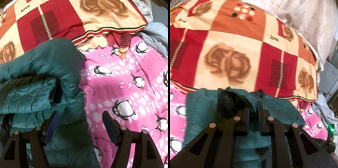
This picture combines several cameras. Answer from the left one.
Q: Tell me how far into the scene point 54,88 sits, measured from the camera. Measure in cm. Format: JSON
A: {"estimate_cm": 16.1}
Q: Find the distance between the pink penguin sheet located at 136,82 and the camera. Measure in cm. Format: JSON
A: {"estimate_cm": 20.4}
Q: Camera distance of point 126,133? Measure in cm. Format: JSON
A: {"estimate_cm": 5.9}
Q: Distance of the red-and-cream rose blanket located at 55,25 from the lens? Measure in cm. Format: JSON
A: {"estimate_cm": 24.0}
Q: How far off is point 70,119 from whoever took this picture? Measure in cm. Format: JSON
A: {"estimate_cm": 13.7}
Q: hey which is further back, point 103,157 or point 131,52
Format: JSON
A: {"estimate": "point 131,52"}
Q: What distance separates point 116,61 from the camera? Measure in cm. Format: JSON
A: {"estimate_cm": 26.6}
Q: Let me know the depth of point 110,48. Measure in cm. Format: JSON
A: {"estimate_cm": 28.0}
